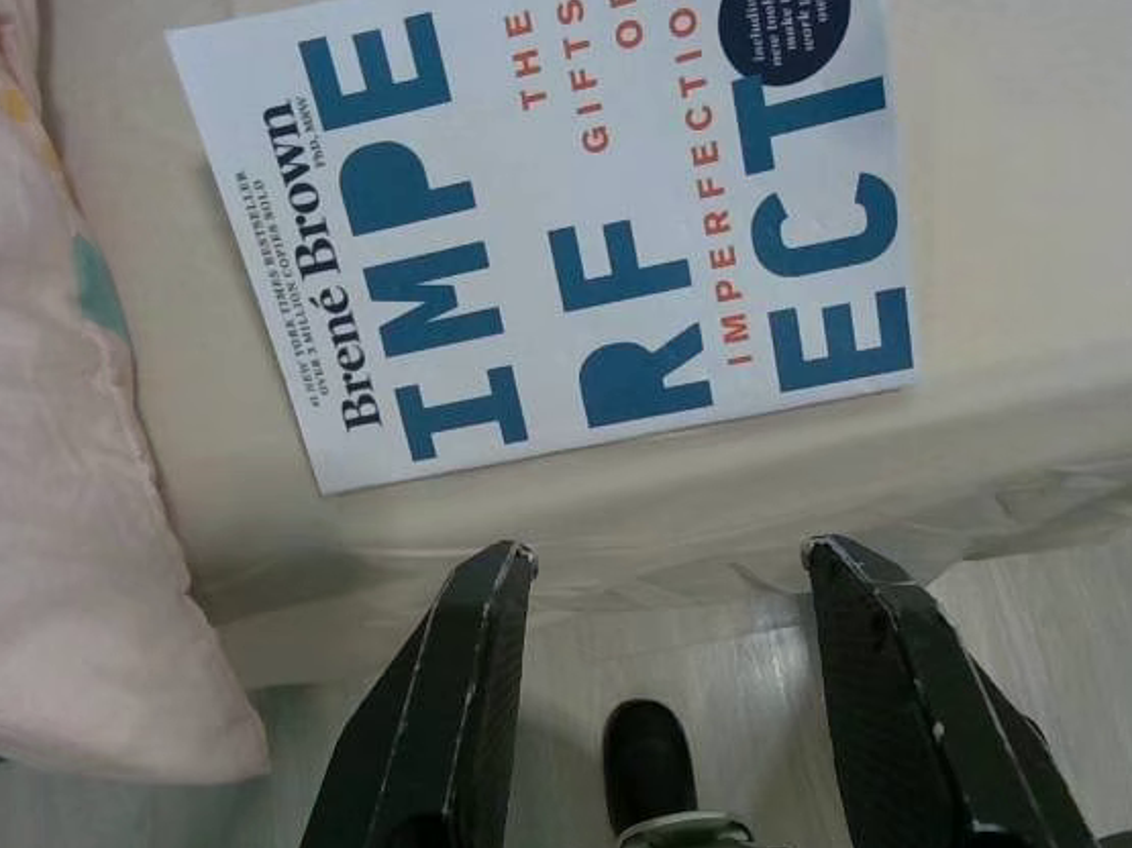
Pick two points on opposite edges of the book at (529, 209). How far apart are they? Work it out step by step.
True size ≈ 20.3 cm
Edges: (245, 262), (895, 143)
Size in pixels = sqrt((895 - 245)^2 + (262 - 143)^2) = 661 px
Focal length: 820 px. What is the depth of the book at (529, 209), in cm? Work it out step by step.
Distance from the camera = focal length * true size / size in pixels = 820 * 20.3 / 661 = 25.2 cm
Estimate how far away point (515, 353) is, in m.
0.266
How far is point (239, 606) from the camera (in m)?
0.314
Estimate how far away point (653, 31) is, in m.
0.240
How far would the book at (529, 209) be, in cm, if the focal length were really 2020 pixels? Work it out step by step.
Distance from the camera = focal length * true size / size in pixels = 2020 * 20.3 / 661 = 62.0 cm
